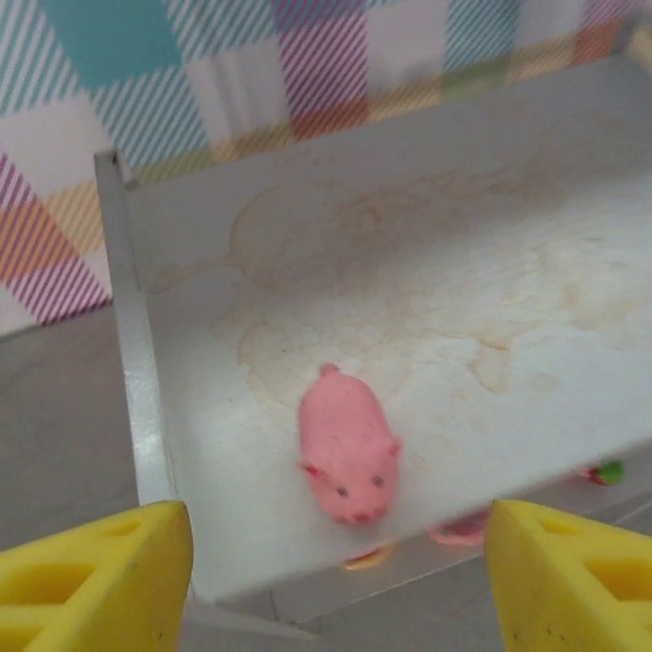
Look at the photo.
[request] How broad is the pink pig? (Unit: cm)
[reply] About 3.1 cm
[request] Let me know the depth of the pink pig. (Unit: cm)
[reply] About 16.4 cm
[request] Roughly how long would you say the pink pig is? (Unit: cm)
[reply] About 4.8 cm
